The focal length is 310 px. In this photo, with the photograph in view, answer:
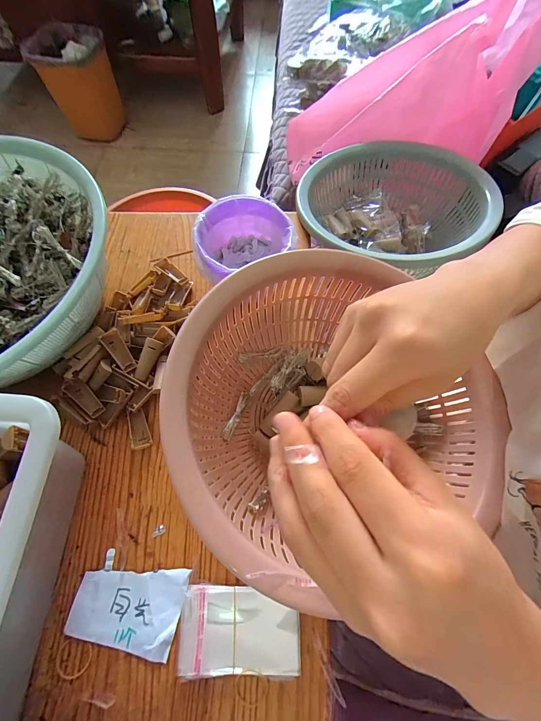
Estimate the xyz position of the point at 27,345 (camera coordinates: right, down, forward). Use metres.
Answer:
(-0.222, -0.014, 0.286)

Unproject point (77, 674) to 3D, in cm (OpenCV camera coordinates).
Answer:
(-16.8, 27.4, 27.3)

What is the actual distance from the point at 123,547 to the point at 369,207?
58.7cm

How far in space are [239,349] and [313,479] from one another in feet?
0.743

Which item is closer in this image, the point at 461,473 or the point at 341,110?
the point at 461,473

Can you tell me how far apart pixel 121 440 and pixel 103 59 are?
1.578 meters

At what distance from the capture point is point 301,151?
60.6 cm

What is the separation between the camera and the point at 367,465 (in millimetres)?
118

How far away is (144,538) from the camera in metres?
0.315

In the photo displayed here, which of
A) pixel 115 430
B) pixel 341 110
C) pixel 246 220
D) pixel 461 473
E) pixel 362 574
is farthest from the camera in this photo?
pixel 341 110

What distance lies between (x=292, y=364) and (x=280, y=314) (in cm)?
5.8

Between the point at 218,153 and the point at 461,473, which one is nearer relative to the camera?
the point at 461,473

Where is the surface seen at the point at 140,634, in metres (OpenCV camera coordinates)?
(-0.117, 0.248, 0.283)

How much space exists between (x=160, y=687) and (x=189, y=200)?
0.828m

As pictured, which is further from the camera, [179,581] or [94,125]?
[94,125]

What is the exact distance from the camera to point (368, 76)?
516mm

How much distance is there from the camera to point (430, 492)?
0.129 m

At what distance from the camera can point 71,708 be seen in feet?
0.867

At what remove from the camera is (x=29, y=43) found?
1.136 meters

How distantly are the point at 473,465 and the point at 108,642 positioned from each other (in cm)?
36.1

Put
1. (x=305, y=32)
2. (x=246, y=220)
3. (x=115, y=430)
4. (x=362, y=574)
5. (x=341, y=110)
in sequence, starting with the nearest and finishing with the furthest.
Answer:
(x=362, y=574)
(x=115, y=430)
(x=246, y=220)
(x=341, y=110)
(x=305, y=32)

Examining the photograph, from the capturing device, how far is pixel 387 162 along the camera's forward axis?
0.538 metres

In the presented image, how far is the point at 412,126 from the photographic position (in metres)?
0.506
